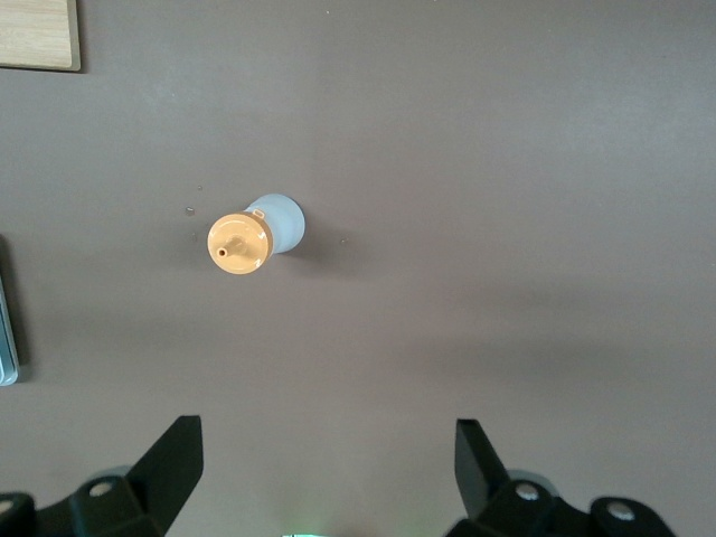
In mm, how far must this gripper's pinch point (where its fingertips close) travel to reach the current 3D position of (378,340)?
397

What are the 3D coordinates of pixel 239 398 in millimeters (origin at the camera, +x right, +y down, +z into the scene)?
(-162, 173, 580)

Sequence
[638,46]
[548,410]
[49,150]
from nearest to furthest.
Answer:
[638,46] → [49,150] → [548,410]

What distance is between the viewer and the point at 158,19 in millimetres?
477

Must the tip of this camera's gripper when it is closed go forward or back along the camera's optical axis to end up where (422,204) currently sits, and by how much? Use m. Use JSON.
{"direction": "forward", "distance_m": 0.355}

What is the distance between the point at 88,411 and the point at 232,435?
199 mm

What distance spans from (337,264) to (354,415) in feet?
0.69

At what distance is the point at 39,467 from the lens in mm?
608

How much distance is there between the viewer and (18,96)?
1.635 ft

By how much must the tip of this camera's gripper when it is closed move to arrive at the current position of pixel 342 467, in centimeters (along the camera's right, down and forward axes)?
(-1.4, 21.4, 43.7)

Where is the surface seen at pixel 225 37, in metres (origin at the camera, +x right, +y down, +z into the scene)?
(-0.152, -0.261, 0.481)

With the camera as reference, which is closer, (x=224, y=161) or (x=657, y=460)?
(x=224, y=161)

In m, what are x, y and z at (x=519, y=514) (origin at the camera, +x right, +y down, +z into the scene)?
(0.035, 0.054, 0.095)

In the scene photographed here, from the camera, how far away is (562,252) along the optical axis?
0.53 metres

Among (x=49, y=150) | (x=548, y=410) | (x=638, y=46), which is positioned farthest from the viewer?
(x=548, y=410)

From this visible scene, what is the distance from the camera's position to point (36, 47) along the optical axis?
470 mm

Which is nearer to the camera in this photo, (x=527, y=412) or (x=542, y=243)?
(x=542, y=243)

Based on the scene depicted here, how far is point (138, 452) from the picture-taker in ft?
1.97

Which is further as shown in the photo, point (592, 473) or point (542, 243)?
point (592, 473)

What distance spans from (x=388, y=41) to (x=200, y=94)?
8.73 inches

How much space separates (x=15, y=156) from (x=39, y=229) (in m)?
0.09

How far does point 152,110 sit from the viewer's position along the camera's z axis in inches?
19.65

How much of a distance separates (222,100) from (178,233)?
0.17 m

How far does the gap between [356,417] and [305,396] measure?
0.07 m

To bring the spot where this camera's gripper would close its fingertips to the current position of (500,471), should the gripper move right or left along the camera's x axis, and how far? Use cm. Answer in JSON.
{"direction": "right", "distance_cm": 4.8}

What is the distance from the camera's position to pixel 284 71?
1.600 ft

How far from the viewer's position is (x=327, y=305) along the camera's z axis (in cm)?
54.9
